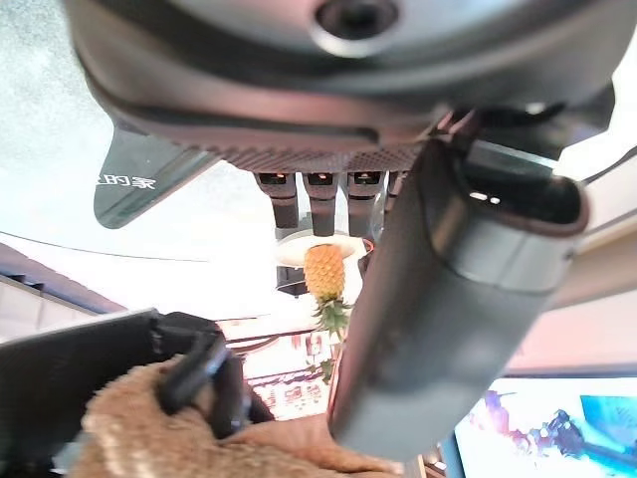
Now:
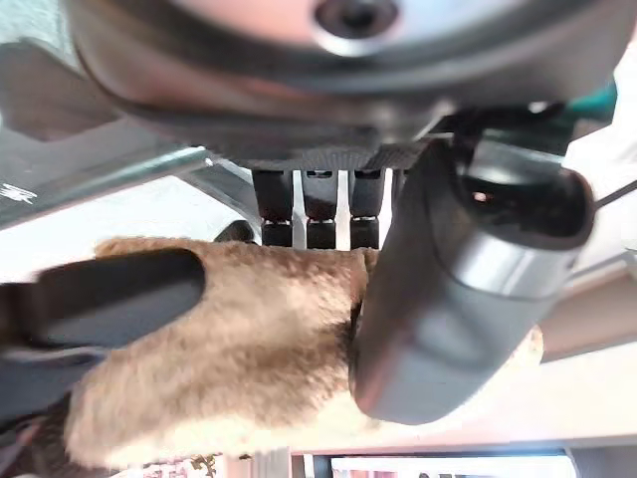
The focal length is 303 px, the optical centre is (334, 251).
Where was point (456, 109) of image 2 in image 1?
on the gripper
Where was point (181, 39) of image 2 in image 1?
on the gripper
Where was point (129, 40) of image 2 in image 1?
on the gripper
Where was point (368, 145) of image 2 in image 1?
on the gripper
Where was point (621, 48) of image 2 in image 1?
on the gripper
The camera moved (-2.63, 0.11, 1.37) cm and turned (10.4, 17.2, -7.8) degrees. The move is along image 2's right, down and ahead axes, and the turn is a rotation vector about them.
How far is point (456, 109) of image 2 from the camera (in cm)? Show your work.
In image 1: it moves with the camera, so can't triangulate
Estimated depth: about 4.9 cm
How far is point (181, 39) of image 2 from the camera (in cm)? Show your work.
In image 1: it moves with the camera, so can't triangulate
Estimated depth: about 4.2 cm
